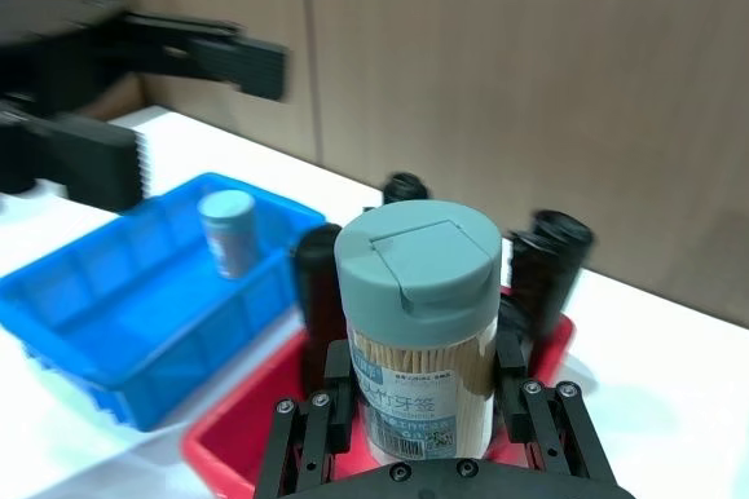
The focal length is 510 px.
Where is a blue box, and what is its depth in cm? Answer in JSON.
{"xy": [131, 310], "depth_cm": 48.3}
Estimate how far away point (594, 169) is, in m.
0.509
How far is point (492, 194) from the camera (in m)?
0.593
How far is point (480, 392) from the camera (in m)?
0.140
